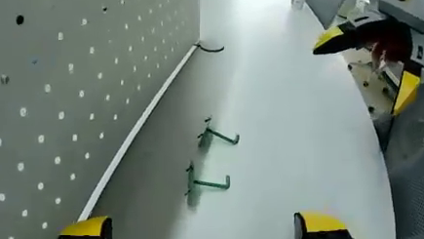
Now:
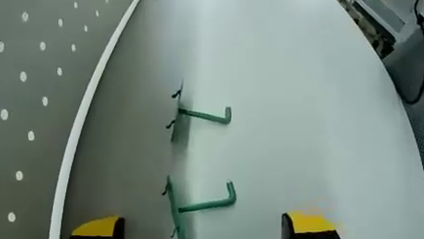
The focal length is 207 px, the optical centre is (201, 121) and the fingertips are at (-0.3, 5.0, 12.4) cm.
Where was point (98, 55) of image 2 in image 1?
[154, 92]
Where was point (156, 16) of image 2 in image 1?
[203, 69]
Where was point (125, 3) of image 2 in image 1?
[181, 52]
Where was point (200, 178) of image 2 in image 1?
[211, 169]
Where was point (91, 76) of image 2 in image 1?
[146, 108]
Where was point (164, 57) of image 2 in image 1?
[204, 97]
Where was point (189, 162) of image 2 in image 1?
[206, 160]
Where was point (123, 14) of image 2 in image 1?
[178, 62]
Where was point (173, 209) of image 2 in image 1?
[190, 180]
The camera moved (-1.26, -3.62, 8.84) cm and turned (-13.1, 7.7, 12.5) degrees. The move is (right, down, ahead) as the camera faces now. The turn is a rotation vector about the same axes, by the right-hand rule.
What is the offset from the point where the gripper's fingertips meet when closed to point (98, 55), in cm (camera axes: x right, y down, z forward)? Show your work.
In image 1: (154, 92)
Lens distortion: too large to triangulate
Depth ≈ 17.8 cm
Right of the camera ≈ -10.1 cm
Down from the camera ≈ -6.6 cm
From the fingertips = (right, down, depth) − fingertips = (-10.1, -6.6, 17.8) − (-0.3, 5.0, 12.4) = (-9.8, -11.6, 5.4) cm
If I closed now, would that point be between the fingertips? no
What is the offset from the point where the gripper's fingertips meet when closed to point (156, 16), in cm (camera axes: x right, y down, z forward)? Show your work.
In image 1: (203, 69)
Lens distortion: too large to triangulate
Depth ≈ 23.3 cm
Right of the camera ≈ -5.7 cm
Down from the camera ≈ -13.4 cm
From the fingertips = (right, down, depth) − fingertips = (-5.7, -13.4, 23.3) − (-0.3, 5.0, 12.4) = (-5.4, -18.4, 10.9) cm
If I closed now, would that point be between the fingertips? no
